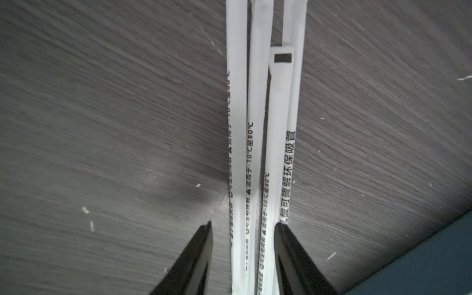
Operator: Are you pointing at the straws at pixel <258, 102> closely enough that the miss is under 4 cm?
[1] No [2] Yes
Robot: 1
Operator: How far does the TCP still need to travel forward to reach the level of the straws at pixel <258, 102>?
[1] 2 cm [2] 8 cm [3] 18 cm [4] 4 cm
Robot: 4
